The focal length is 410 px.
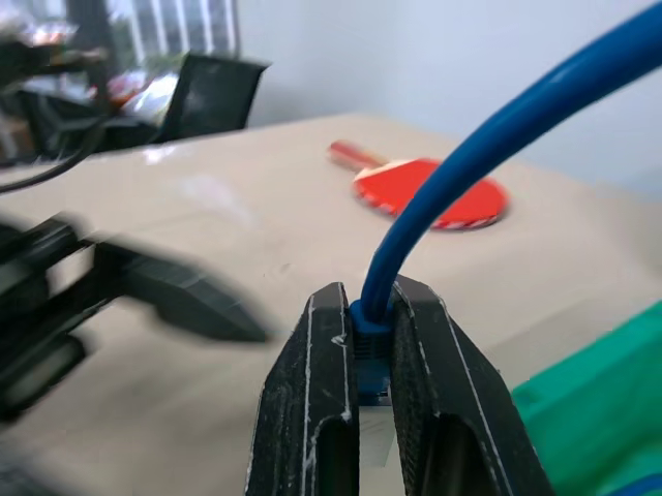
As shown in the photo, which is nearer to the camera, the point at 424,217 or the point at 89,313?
the point at 424,217

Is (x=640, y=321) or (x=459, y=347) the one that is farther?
(x=640, y=321)

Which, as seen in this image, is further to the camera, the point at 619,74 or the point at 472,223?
the point at 472,223

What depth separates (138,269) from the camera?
15.1 cm

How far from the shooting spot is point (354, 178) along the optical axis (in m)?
0.500

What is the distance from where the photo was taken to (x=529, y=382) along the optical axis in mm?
138

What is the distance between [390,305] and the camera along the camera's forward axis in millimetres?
83

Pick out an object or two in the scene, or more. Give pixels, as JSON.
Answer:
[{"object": "blue cable", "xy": [495, 144]}]

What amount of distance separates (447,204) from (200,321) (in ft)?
0.354

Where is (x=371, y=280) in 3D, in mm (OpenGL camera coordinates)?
(8, -6, -74)

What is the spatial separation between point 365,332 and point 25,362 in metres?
0.122

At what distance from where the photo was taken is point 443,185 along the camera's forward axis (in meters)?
0.062

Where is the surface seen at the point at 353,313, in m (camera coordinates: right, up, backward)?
(0.006, -0.013, -0.083)

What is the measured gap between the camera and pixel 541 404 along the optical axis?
13.0cm

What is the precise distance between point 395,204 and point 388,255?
0.351 metres

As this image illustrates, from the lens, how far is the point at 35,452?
0.609ft

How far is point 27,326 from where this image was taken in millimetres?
137
